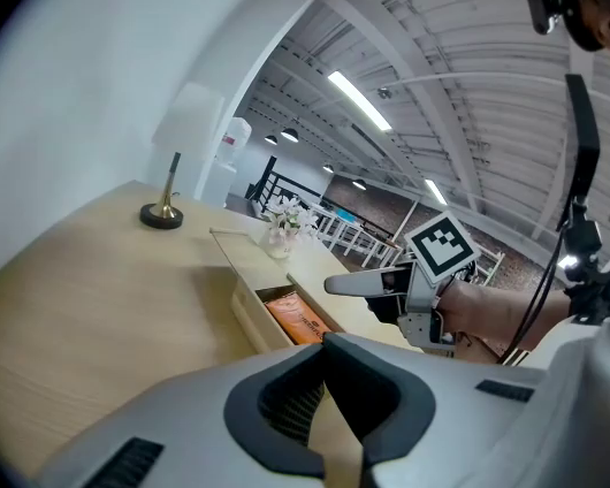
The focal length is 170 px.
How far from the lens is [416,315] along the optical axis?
0.551 ft

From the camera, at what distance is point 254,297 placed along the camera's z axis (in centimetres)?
25.8

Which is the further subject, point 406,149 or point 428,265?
point 406,149

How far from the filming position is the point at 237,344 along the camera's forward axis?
0.254 meters

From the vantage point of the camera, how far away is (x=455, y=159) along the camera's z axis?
213.4cm

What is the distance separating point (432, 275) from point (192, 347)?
33.3 centimetres

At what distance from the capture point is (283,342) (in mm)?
210

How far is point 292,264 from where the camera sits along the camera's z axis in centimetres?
61.7

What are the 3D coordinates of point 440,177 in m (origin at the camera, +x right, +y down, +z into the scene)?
(3.186, -1.642, 3.328)

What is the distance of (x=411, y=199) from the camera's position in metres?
4.365

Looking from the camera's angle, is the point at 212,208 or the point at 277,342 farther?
the point at 212,208

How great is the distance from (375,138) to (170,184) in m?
3.966

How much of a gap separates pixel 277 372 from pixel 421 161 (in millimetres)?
4557

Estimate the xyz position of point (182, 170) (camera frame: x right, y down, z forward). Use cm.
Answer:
(-70.0, -41.8, 85.8)

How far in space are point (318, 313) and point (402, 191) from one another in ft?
17.472

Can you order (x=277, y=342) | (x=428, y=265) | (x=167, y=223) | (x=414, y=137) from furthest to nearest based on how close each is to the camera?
(x=414, y=137), (x=167, y=223), (x=277, y=342), (x=428, y=265)

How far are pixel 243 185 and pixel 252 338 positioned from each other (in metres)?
5.384

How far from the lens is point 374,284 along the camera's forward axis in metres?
0.202

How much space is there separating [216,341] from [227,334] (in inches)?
0.90

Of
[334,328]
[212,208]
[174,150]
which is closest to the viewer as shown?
[334,328]

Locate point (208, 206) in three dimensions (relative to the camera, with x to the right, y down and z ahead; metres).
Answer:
(-0.426, -0.168, 0.723)

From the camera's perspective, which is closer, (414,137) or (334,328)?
(334,328)

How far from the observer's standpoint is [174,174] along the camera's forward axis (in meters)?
0.416
